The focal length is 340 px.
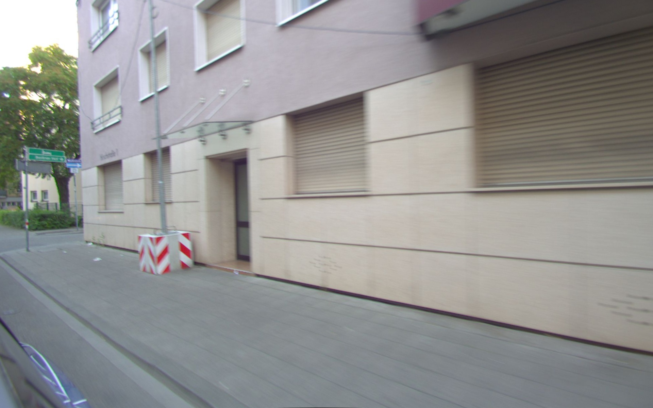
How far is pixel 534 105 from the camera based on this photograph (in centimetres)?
349

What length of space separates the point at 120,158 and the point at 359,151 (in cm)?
875

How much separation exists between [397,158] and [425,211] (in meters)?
0.73

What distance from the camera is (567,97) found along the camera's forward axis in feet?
10.8

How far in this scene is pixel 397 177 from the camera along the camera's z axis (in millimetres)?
4196

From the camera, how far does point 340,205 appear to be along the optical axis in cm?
478

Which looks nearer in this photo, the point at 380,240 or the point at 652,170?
the point at 652,170

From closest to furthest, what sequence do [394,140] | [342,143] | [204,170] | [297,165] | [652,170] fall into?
[652,170] < [394,140] < [342,143] < [297,165] < [204,170]

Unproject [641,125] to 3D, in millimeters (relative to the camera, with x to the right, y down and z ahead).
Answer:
(2792, -653, 2957)

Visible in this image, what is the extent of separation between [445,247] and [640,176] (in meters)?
1.77

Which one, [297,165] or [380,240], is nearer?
[380,240]

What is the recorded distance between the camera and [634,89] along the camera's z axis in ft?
9.76

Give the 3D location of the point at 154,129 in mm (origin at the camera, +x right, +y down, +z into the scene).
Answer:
(-4330, -1846, 8794)

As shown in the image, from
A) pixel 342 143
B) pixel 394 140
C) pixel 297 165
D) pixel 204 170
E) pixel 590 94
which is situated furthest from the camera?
pixel 204 170

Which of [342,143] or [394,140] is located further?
[342,143]

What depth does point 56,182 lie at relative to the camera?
89.5 ft

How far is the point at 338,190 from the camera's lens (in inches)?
202

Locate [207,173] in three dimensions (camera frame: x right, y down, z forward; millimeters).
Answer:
(-2403, -599, 7174)

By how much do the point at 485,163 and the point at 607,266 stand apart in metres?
1.42

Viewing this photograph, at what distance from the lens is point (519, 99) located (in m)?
3.58

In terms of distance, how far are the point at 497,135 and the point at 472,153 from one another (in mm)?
419

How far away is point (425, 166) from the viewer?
155 inches

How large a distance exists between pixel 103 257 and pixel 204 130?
211 inches
